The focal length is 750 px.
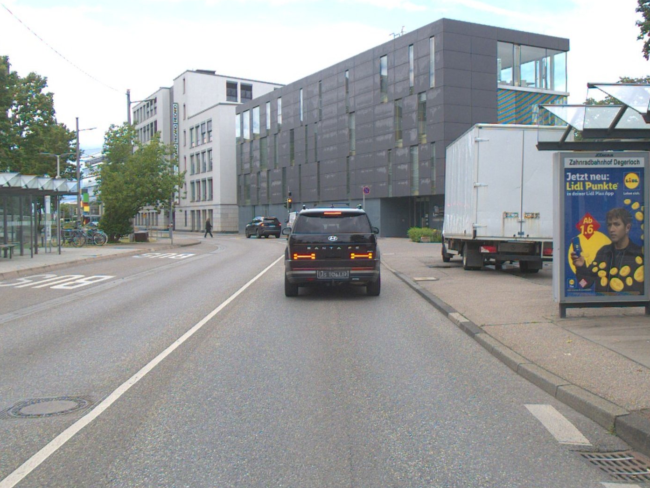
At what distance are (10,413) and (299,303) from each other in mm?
7593

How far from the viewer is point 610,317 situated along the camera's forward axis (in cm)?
1034

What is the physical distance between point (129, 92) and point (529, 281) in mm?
39348

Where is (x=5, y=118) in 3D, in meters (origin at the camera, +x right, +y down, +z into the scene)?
(-17.82, -6.68, 42.05)

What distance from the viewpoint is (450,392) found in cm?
677

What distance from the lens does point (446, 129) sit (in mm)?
46815

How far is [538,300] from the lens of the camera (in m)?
12.4

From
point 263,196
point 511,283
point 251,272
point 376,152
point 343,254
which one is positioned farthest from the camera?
point 263,196

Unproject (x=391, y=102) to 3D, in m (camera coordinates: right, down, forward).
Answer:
(4.66, -9.44, 52.51)

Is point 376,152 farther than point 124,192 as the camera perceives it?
Yes

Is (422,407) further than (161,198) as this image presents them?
No

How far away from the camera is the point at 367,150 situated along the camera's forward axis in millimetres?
55910

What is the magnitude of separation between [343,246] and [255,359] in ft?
18.5

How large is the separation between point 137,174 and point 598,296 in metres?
36.2

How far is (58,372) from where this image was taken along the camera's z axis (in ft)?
26.1

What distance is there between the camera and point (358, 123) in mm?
57083

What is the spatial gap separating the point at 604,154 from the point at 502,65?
49.0 meters

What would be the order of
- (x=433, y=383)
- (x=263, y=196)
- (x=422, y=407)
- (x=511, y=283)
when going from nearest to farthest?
(x=422, y=407) < (x=433, y=383) < (x=511, y=283) < (x=263, y=196)

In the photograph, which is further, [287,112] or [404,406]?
[287,112]

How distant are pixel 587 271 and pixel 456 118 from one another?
37.8 metres

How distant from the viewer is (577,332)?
931 cm

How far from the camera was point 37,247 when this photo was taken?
3041 centimetres

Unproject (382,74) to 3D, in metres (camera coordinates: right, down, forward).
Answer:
(4.11, -11.55, 53.81)
